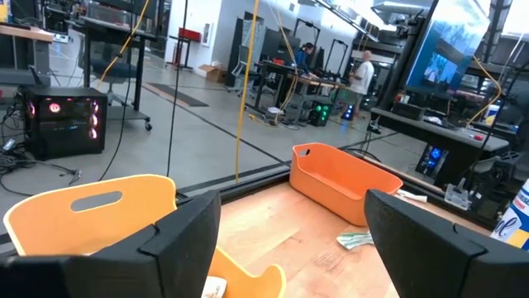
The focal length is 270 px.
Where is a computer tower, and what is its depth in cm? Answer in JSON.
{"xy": [64, 115], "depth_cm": 176.2}
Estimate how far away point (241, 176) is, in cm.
228.8
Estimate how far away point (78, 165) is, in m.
1.811
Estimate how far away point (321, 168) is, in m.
0.644
